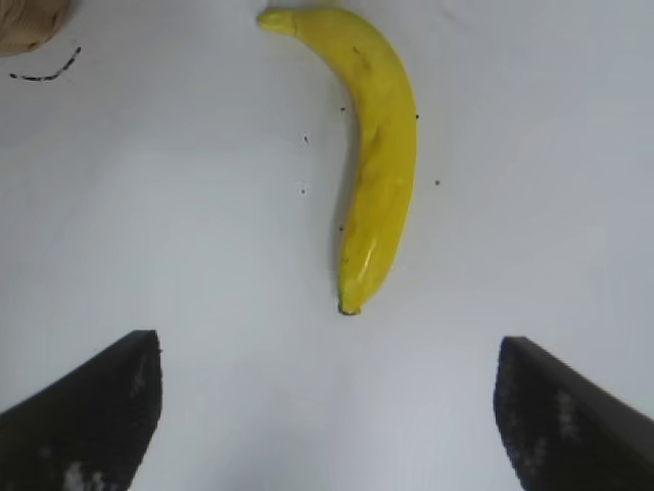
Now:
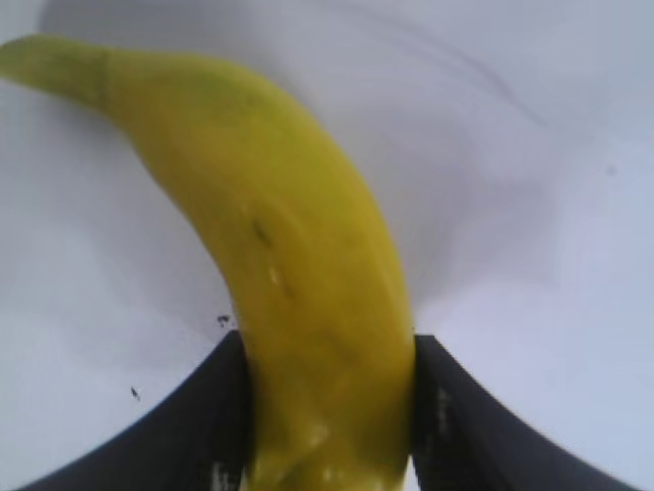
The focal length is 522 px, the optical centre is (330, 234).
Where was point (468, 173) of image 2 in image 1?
[441, 51]
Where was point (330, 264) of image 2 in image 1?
[387, 67]
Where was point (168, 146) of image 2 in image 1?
[330, 28]
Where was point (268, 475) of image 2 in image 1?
[363, 136]
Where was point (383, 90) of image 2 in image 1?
[407, 17]
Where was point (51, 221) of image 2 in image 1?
[278, 65]
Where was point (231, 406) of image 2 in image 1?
on the gripper
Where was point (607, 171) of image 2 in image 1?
[499, 52]
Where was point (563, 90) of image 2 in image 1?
[479, 19]
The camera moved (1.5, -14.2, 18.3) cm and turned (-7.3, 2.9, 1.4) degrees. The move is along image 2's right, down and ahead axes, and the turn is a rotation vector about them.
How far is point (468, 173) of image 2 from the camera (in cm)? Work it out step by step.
In image 1: (441, 51)
Lens distortion: small
Corrected for the turn = (441, 51) rotated by (7.3, -2.9, -1.4) degrees = (413, -28)
Shift in y = -28 - 173 = -201 px
Pixels from centre = -28 - 234 = -262 px
Depth = (focal length * move down - pixels from centre * move ahead) / shift = (522 * (-14.2) - (-262) * 18.3) / (-201) = (-7412.4 - (-4794.6)) / (-201) = -2617.8 / (-201) = 13.0 cm
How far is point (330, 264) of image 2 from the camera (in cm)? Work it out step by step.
In image 1: (387, 67)
Lens distortion: small
Corrected for the turn = (387, 67) rotated by (7.3, -2.9, -1.4) degrees = (357, -10)
Shift in y = -10 - 264 = -274 px
Pixels from centre = -10 - 234 = -244 px
Depth = (focal length * move down - pixels from centre * move ahead) / shift = (522 * (-14.2) - (-244) * 18.3) / (-274) = (-7412.4 - (-4465.2)) / (-274) = -2947.2 / (-274) = 10.8 cm
